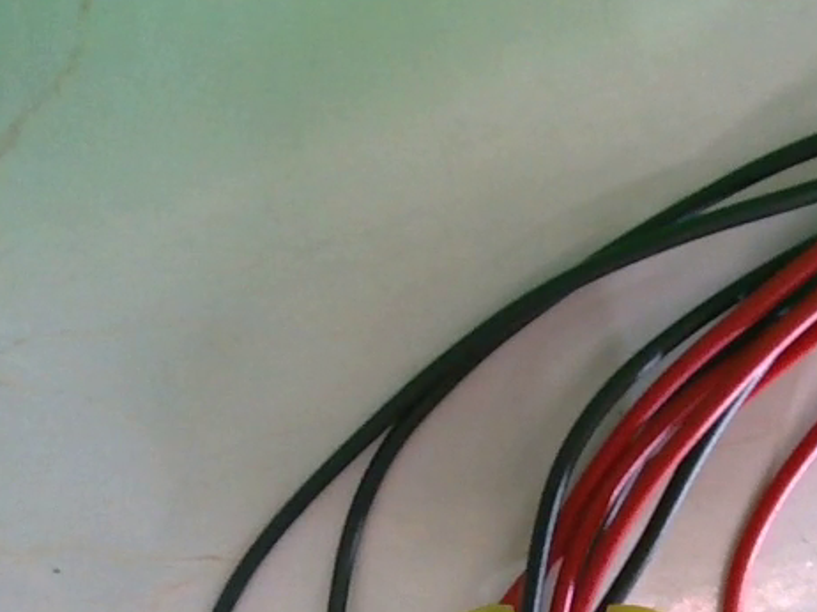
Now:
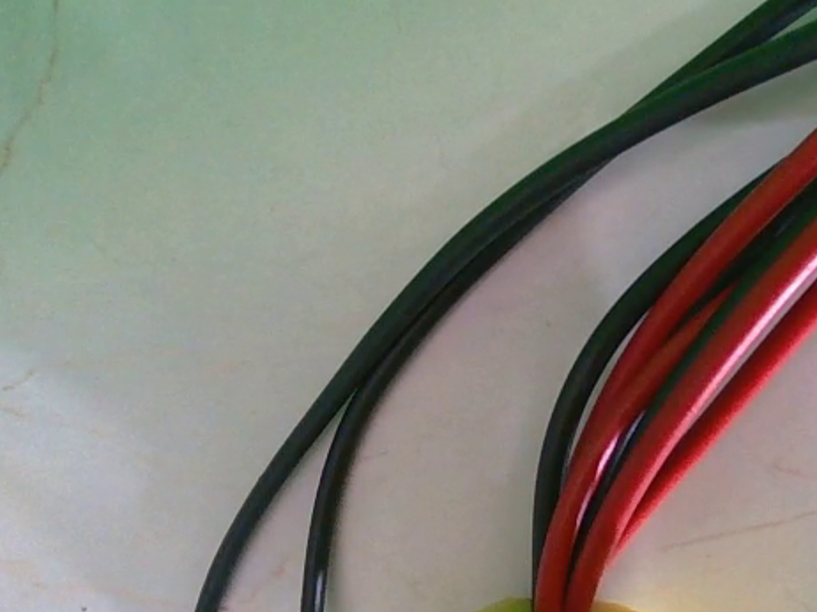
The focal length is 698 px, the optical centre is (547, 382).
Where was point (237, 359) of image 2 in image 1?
[248, 332]
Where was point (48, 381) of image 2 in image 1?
[39, 351]
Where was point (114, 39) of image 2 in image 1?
[143, 44]
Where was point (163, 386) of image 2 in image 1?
[168, 356]
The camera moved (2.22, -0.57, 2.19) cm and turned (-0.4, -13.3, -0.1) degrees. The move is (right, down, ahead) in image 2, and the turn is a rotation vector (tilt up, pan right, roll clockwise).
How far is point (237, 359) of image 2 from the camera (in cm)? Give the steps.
In image 1: (248, 332)
Lens distortion: small
With the camera's turn undone = (248, 332) rotated by (0.4, 13.3, 0.1) degrees = (425, 330)
Shift in x = 425 − 237 = 188 px
Pixels from centre = 425 − 547 = -122 px
Depth = (focal length × move right − pixels from centre × move ahead) / shift = (698 × 2.22 − (-122) × 2.19) / 188 = (1549.56 − (-267.18)) / 188 = 1816.74 / 188 = 9.7 cm
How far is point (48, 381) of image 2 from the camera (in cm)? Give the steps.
In image 1: (39, 351)
Lens distortion: small
With the camera's turn undone = (39, 351) rotated by (0.4, 13.3, 0.1) degrees = (254, 350)
Shift in x = 254 − 48 = 206 px
Pixels from centre = 254 − 547 = -293 px
Depth = (focal length × move right − pixels from centre × move ahead) / shift = (698 × 2.22 − (-293) × 2.19) / 206 = (1549.56 − (-641.67)) / 206 = 2191.23 / 206 = 10.6 cm
